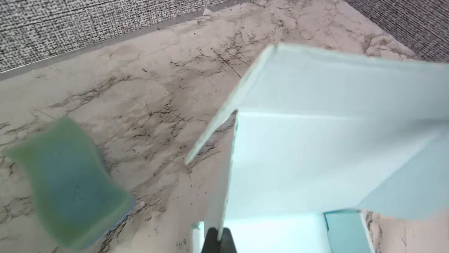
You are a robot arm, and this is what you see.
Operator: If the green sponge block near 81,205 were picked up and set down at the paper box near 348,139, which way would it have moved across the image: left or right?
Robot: right
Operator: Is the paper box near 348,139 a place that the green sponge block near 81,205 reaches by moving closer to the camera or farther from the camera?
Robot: closer
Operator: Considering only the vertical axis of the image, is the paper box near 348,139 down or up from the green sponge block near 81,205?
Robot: up
